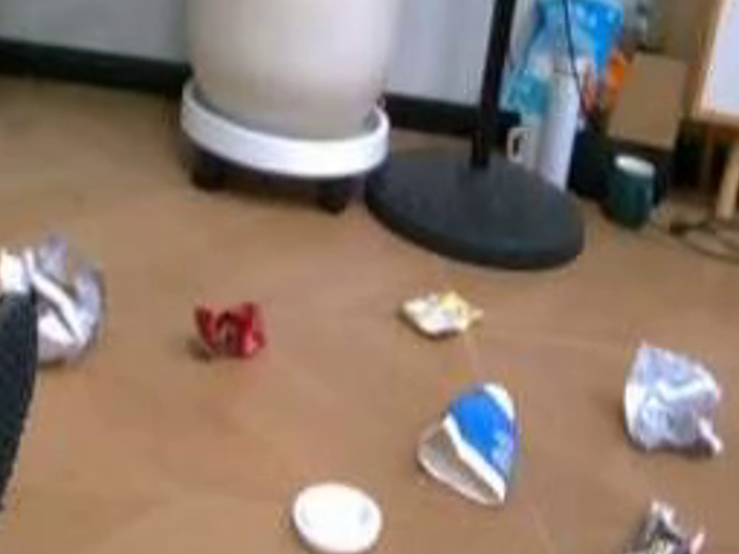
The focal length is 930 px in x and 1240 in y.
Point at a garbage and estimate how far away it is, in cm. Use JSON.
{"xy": [670, 395], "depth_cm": 121.4}
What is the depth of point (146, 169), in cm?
173.3
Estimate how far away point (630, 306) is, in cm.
157.3
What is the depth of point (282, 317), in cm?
134.8
